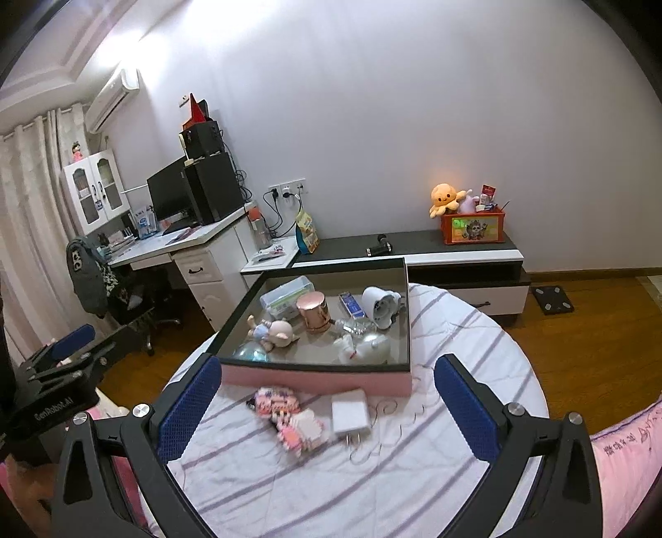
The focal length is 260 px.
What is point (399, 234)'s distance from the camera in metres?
1.372

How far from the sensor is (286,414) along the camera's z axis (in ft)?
0.856

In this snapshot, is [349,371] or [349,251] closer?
[349,371]

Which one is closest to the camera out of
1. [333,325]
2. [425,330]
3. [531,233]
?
[425,330]

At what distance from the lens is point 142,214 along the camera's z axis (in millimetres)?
1832

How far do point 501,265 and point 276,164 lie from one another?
4.375ft

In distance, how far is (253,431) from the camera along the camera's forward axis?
0.885ft

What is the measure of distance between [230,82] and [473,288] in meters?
1.775

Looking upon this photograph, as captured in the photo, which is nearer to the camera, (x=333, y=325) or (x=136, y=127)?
(x=333, y=325)

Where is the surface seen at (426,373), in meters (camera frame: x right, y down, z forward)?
(0.124, 0.111, 0.286)

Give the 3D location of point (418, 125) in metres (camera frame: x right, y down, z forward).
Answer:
(0.474, -0.807, 1.057)

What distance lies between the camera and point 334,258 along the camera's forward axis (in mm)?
1302

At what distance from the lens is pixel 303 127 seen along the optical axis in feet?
3.969

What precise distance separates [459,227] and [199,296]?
4.745 ft

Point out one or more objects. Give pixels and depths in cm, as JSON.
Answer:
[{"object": "round tabletop", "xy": [476, 352], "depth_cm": 28.6}, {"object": "pig doll", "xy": [275, 331], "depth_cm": 36.7}]

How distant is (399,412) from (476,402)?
214 mm

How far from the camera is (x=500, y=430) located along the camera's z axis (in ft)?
0.178

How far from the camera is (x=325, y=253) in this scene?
1381 mm
